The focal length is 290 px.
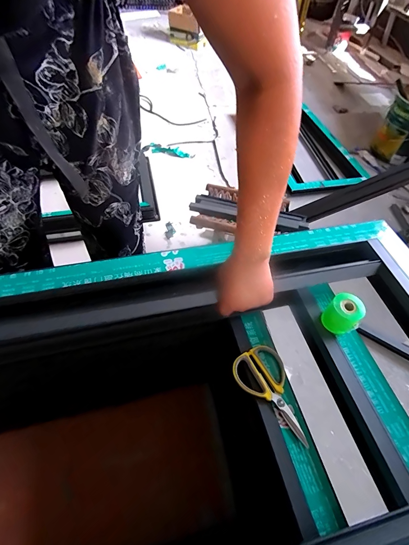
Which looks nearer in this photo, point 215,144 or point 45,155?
point 45,155

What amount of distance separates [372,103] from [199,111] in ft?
4.541

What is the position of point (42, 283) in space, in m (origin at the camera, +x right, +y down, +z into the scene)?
(-0.249, 0.018, 0.450)

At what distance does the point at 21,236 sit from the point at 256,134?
516 mm

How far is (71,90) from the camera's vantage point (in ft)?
1.398

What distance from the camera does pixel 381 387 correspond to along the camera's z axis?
0.450 meters

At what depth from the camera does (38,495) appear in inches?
37.85

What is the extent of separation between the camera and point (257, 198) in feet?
1.175

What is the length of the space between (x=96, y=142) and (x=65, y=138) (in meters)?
0.047

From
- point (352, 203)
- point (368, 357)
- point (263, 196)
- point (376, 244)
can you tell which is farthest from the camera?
point (352, 203)

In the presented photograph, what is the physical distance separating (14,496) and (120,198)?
3.385 feet

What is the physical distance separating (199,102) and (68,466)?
229.6 cm

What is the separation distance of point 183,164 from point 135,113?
1.217 m

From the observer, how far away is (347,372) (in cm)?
46.1

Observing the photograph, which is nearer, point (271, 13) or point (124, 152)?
point (271, 13)

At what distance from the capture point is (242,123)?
0.335m

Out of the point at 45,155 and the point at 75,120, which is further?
the point at 45,155

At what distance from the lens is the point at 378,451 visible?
40.4 cm

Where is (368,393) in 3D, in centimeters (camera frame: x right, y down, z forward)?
(24.8, 18.3, 44.3)

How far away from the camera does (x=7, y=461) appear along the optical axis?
102.3 centimetres

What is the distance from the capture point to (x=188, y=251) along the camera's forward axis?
0.503 m

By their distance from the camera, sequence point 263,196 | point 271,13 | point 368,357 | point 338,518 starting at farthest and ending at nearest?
1. point 368,357
2. point 338,518
3. point 263,196
4. point 271,13

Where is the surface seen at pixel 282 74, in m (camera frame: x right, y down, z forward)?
(0.072, -0.183, 0.270)
